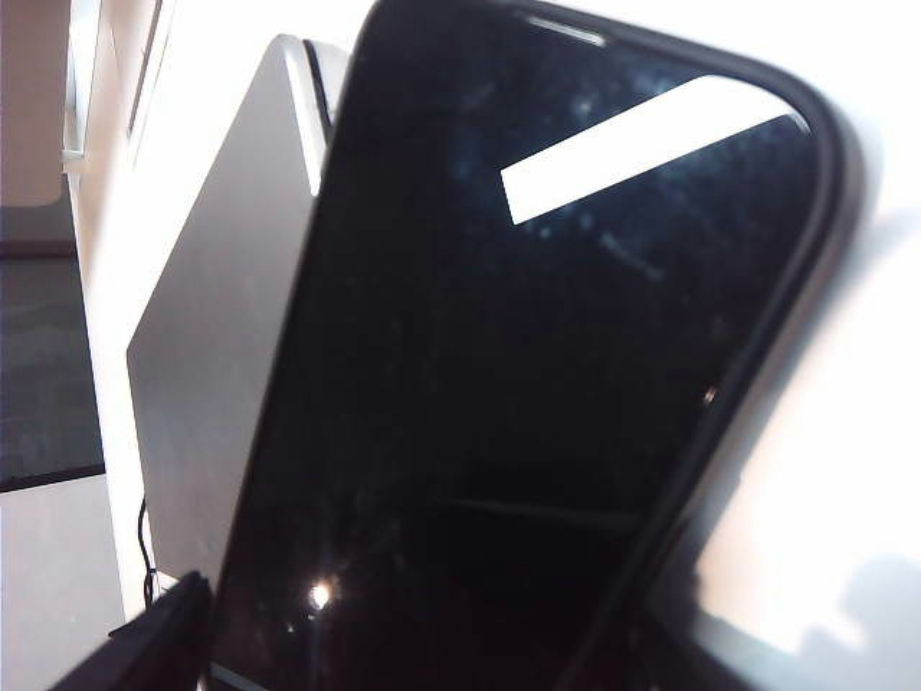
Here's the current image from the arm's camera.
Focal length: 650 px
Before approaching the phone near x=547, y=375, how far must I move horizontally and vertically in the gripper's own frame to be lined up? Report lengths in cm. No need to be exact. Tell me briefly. Go 2 centimeters to the right and 3 centimeters up.
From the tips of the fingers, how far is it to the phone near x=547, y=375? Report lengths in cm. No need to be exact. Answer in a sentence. Right now, the phone near x=547, y=375 is 4 centimeters from the gripper tips.
